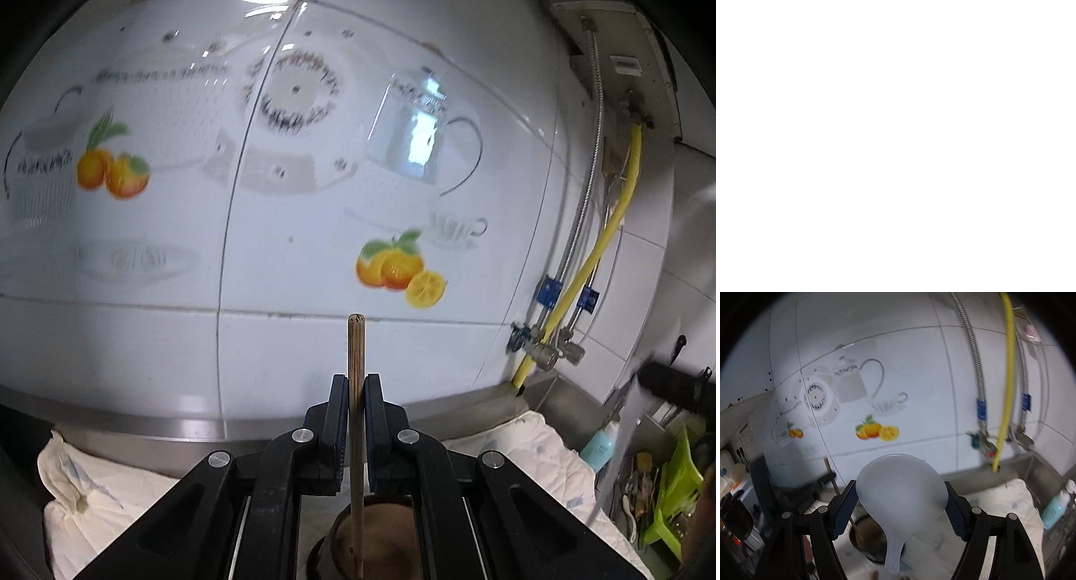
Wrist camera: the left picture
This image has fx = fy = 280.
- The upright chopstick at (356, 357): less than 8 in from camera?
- yes
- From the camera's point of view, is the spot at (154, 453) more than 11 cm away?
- yes
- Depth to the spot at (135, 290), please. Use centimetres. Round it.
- approx. 15 cm
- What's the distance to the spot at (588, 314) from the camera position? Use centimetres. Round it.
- approx. 44 cm
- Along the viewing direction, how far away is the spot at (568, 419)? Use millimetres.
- approx. 448 mm
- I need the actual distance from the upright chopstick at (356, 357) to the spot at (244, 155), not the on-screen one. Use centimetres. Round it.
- approx. 14 cm
